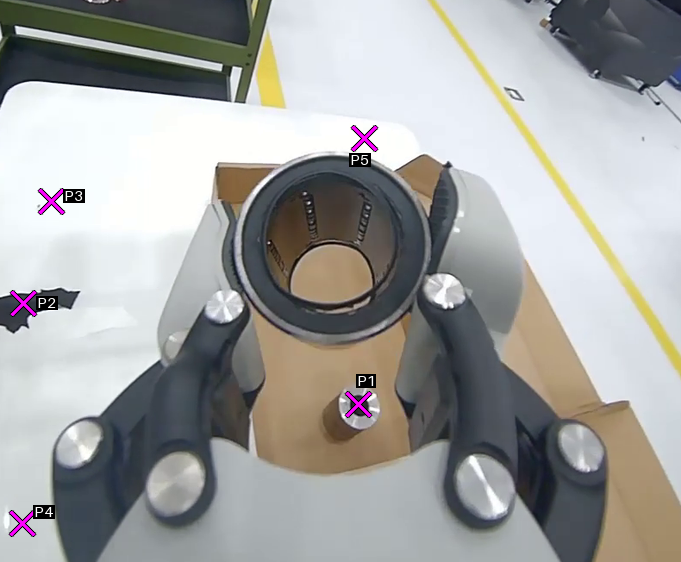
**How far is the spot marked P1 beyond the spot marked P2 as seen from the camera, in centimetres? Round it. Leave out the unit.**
10

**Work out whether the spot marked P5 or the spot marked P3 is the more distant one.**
spot marked P5

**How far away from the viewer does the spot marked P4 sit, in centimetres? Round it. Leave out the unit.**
32

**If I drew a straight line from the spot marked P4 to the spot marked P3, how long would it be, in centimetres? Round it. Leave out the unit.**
29

